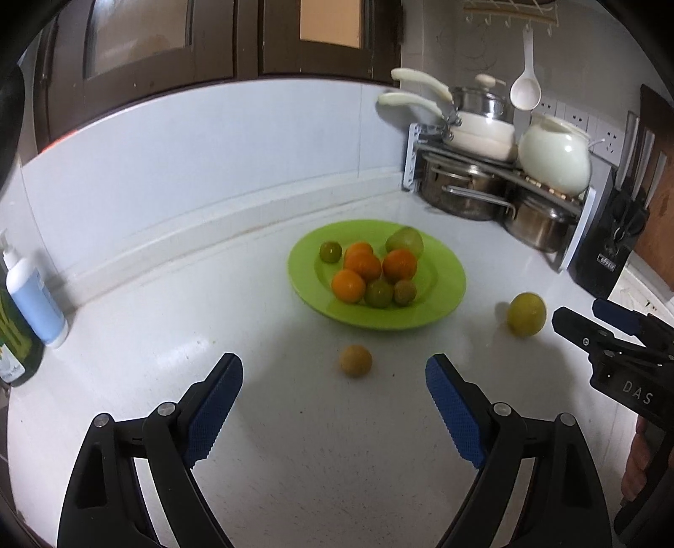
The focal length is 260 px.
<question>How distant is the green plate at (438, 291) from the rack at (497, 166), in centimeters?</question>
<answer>My estimate is 31.0 cm.</answer>
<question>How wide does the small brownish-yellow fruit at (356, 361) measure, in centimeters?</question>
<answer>Looks like 2.8 cm.</answer>
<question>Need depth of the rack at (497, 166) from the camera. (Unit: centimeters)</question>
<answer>The depth is 37.7 cm.</answer>
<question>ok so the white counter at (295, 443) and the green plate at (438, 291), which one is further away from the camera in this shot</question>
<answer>The green plate is more distant.</answer>
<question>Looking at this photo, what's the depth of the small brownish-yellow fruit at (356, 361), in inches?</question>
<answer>Estimated at 8.1 in.</answer>
